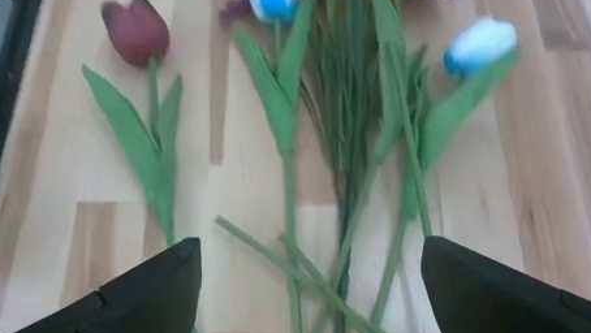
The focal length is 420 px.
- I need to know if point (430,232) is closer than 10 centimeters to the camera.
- nope
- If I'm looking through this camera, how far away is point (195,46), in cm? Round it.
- 30 centimeters
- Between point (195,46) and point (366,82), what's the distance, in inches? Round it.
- 5 inches
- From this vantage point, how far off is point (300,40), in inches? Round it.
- 11 inches
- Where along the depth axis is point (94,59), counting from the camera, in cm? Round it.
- 29 centimeters
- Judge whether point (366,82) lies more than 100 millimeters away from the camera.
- yep
